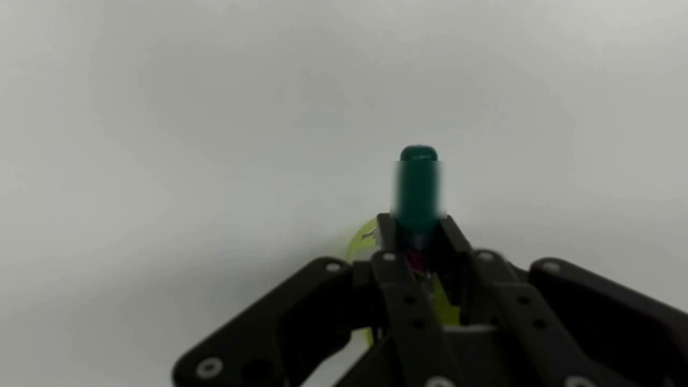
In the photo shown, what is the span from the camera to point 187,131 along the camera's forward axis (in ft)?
0.88

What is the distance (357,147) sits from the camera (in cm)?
28.3

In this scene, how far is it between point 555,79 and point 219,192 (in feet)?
0.84

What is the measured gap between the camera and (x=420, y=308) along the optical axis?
95 millimetres

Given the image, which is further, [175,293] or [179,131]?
[175,293]

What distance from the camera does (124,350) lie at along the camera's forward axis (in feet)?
0.96

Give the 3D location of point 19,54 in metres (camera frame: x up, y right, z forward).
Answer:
(0.088, -0.204, 0.247)

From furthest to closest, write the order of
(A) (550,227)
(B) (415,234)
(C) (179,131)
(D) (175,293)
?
(A) (550,227), (D) (175,293), (C) (179,131), (B) (415,234)

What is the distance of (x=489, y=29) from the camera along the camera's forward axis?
27.9cm

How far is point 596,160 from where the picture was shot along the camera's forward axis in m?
0.31

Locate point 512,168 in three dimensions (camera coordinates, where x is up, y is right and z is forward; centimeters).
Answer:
(2.1, 12.6, 30.0)

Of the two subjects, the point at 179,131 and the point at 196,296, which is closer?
the point at 179,131

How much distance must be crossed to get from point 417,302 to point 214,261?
22.2 cm

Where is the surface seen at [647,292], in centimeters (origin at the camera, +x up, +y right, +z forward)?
(-8.2, 25.6, 33.5)

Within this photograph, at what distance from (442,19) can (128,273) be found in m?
0.28

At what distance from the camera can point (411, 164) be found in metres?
0.16

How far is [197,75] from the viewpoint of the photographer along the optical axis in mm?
261

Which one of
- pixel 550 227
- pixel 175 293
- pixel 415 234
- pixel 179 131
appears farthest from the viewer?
pixel 550 227

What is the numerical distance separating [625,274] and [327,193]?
0.26m

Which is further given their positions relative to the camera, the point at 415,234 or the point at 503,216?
the point at 503,216

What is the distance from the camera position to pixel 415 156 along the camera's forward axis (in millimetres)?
156

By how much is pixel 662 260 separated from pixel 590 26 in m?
0.20

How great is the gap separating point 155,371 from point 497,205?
11.39 inches
